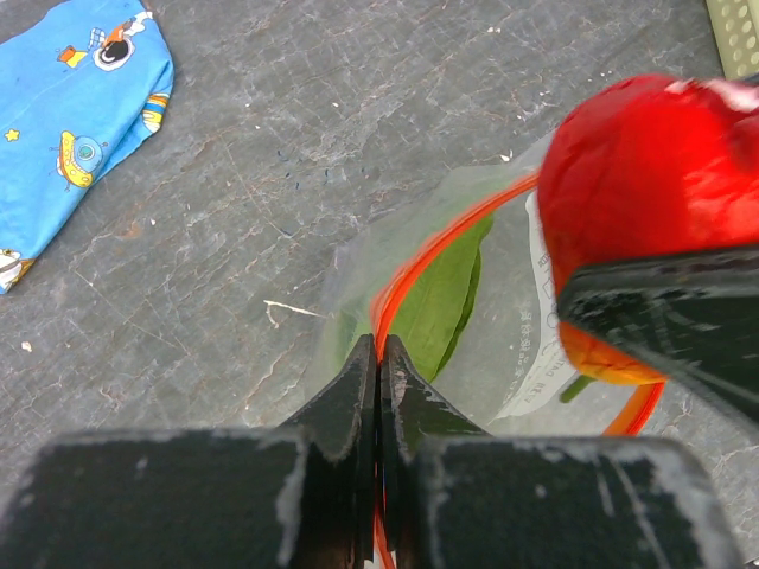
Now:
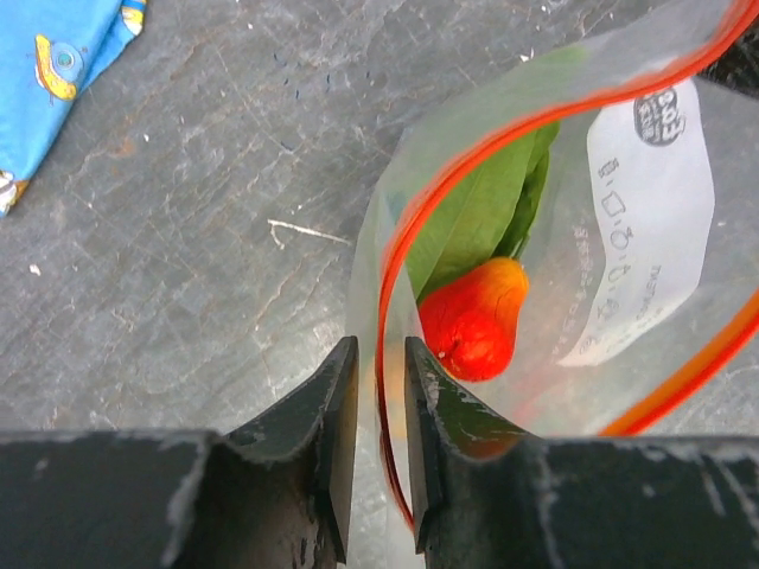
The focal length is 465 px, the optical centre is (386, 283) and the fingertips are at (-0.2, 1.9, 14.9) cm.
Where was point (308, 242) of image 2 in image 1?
[303, 321]
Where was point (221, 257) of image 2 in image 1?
[215, 336]
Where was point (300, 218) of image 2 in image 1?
[295, 298]
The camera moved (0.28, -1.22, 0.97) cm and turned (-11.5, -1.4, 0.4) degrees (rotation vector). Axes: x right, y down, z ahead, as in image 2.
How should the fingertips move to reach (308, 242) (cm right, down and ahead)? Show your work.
Same point in image 1: (303, 321)
Lens distortion: small
With the camera's turn undone = (303, 321) rotated by (11.5, 1.4, -0.4) degrees = (314, 228)
Parallax in y = 228 − 242 = -14 px
Pixels from centre = 228 − 283 = -55 px
Depth = (focal length × move down − pixels from centre × move ahead) ÷ parallax = (465 × (-1.22) − (-55) × 0.97) ÷ (-14) = (-567.3 − (-53.35)) ÷ (-14) = -513.95 ÷ (-14) = 36.7 cm
Right of the camera = (x − centre x) × depth ÷ focal length = (308 − 386) × 36.7 ÷ 465 = -6.2 cm
Down from the camera = (y − centre y) × depth ÷ focal length = (242 − 283) × 36.7 ÷ 465 = -3.2 cm
From the fingertips = (right, down, depth) − fingertips = (-6.2, -3.2, 36.7) − (-0.2, 1.9, 14.9) = (-6.0, -5.1, 21.8) cm
Between the fingers? no
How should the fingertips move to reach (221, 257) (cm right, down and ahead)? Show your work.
Same point in image 1: (215, 336)
Lens distortion: small
With the camera's turn undone = (215, 336) rotated by (11.5, 1.4, -0.4) degrees = (228, 243)
Parallax in y = 243 − 257 = -14 px
Pixels from centre = 243 − 283 = -40 px
Depth = (focal length × move down − pixels from centre × move ahead) ÷ parallax = (465 × (-1.22) − (-40) × 0.97) ÷ (-14) = (-567.3 − (-38.8)) ÷ (-14) = -528.5 ÷ (-14) = 37.8 cm
Right of the camera = (x − centre x) × depth ÷ focal length = (221 − 386) × 37.8 ÷ 465 = -13.4 cm
Down from the camera = (y − centre y) × depth ÷ focal length = (257 − 283) × 37.8 ÷ 465 = -2.1 cm
From the fingertips = (right, down, depth) − fingertips = (-13.4, -2.1, 37.8) − (-0.2, 1.9, 14.9) = (-13.2, -4.0, 22.9) cm
Between the fingers? no
